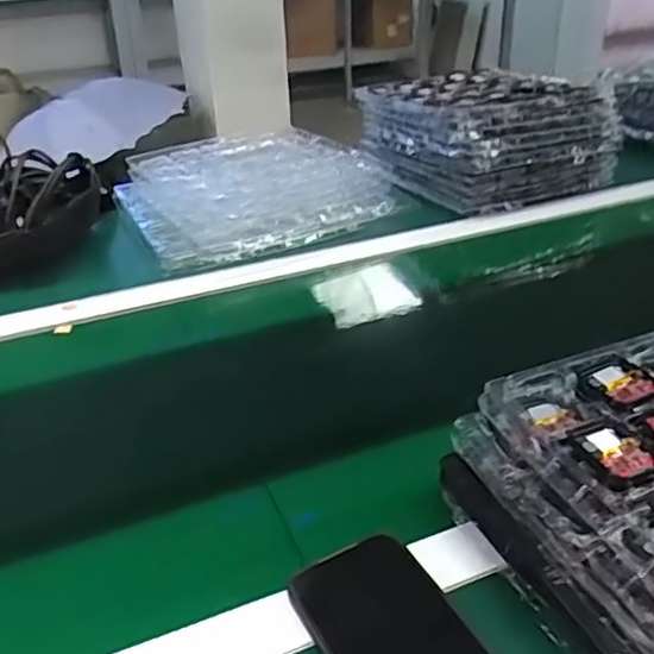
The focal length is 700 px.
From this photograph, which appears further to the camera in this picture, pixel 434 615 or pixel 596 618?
pixel 434 615

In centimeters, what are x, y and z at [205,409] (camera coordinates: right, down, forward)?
(-19.1, 13.0, 109.5)

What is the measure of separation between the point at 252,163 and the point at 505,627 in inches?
30.02

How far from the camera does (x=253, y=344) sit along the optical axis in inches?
43.15

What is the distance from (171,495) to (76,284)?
1.184ft

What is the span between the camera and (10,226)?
798mm

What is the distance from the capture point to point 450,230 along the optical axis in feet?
3.328

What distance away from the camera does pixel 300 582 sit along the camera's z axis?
41.0 cm

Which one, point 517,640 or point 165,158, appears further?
point 165,158

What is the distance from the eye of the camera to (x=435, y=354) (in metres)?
1.071

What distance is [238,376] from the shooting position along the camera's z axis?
110.7 cm

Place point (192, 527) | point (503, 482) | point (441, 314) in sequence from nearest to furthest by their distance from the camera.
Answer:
1. point (503, 482)
2. point (192, 527)
3. point (441, 314)

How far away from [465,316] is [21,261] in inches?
24.17

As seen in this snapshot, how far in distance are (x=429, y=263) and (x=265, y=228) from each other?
285 mm

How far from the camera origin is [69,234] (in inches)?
36.10

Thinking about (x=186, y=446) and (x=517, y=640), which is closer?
(x=517, y=640)

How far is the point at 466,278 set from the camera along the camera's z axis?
39.77 inches

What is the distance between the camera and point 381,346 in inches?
43.24

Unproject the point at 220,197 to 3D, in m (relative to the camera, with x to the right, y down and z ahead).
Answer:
(-0.130, -0.158, 0.855)

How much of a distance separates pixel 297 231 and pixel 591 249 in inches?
19.45

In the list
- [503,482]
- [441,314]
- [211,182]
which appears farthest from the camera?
[441,314]

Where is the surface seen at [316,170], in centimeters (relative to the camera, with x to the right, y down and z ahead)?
(-1.4, -21.2, 94.7)

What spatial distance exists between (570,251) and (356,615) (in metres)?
0.844
